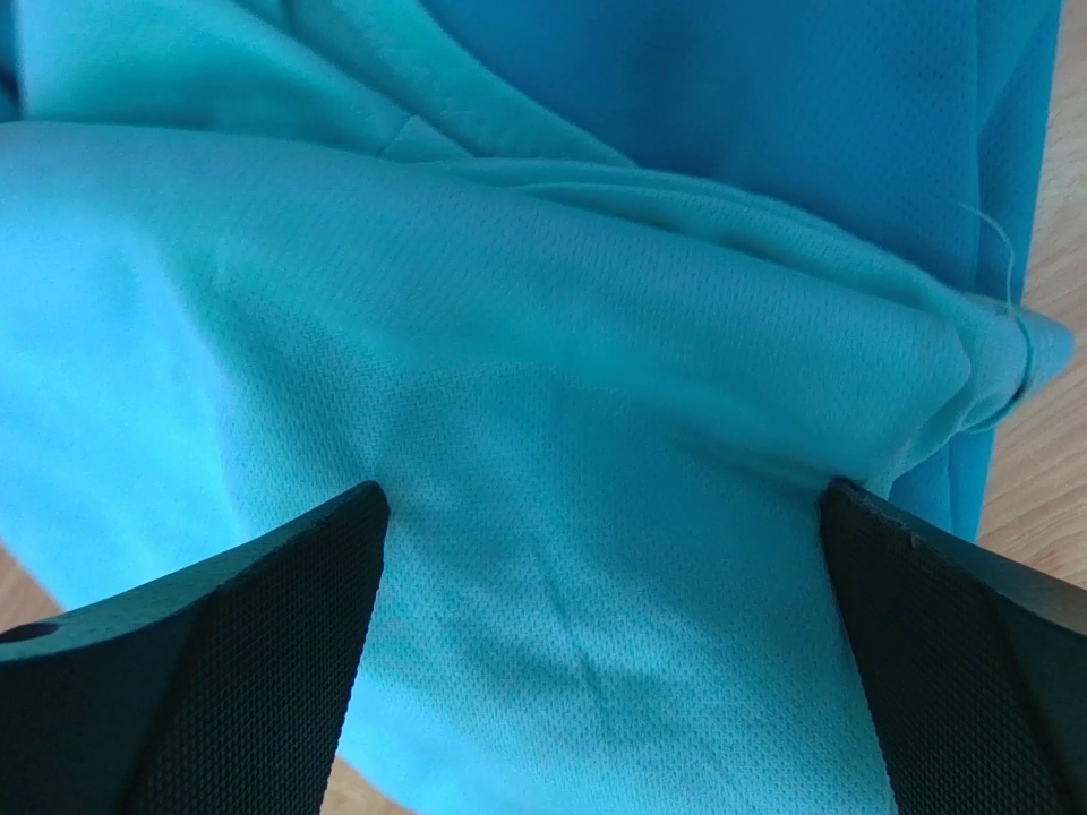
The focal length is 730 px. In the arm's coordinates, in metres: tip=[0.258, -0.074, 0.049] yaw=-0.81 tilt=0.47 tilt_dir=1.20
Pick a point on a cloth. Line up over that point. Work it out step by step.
Cloth: at (291, 275)
Where the gripper would land: (609, 489)
Error right in the image ≈ -0.058 m
Error up in the image ≈ 0.044 m
Image right, in the arm's axes = (cos(yaw), sin(yaw)) = (cos(-0.81), sin(-0.81)) = (0.689, -0.724)
Image up, in the arm's axes = (-sin(yaw), cos(yaw)) = (0.724, 0.689)
Move = error right · image right + error up · image up = -0.058 · (0.689, -0.724) + 0.044 · (0.724, 0.689) = (-0.008, 0.072) m
Target = tip + move = (0.258, -0.074) + (-0.008, 0.072) = (0.250, -0.002) m
Distance to move = √((-0.008)² + 0.072²) = 0.072 m
Lined up before the move (within 0.02 m)? 0.072 ≥ 0.02, so no
